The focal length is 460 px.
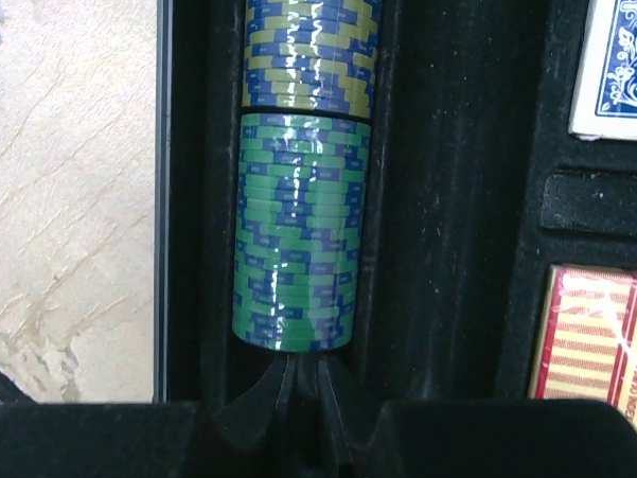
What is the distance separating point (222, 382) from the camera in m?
0.155

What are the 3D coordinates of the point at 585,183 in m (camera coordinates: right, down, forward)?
(0.076, -0.016, 0.130)

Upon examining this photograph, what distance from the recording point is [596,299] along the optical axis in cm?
12.8

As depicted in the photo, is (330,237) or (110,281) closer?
(330,237)

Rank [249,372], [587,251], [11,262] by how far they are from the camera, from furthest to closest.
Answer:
[11,262] > [249,372] > [587,251]

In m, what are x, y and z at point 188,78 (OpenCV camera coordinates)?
(-0.037, -0.046, 0.132)

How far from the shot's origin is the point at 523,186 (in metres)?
0.132

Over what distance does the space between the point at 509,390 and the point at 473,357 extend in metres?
0.014

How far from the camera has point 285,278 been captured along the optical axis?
0.132 metres

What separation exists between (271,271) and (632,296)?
0.100m

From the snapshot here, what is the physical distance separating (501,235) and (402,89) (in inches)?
2.10

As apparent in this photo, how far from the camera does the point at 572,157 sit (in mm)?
127

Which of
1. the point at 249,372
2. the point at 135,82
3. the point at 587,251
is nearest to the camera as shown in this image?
the point at 587,251

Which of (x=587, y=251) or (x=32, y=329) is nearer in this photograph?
(x=587, y=251)

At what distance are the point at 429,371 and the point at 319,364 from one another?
5.1cm

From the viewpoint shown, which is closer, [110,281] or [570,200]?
[570,200]

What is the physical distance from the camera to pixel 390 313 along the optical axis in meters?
0.153

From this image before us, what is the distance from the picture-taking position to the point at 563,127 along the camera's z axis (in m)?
0.126

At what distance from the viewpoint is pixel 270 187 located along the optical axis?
13.0 cm

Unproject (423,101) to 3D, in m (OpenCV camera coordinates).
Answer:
(0.032, -0.042, 0.141)

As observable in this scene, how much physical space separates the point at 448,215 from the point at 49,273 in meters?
0.182

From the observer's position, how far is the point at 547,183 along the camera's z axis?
13.1 centimetres
